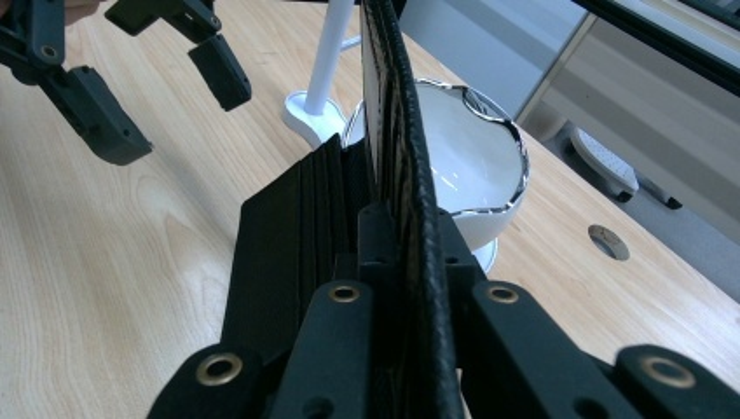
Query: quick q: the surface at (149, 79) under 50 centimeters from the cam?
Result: yes
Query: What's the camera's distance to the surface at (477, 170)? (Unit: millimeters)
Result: That's 251 millimeters.
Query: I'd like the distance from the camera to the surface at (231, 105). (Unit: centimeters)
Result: I'd estimate 24.2 centimeters.
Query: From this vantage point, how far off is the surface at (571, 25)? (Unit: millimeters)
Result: Looks like 1222 millimeters.
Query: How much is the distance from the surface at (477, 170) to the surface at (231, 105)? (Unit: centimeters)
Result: Around 16.5 centimeters, point to point.
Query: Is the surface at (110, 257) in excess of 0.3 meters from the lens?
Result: no
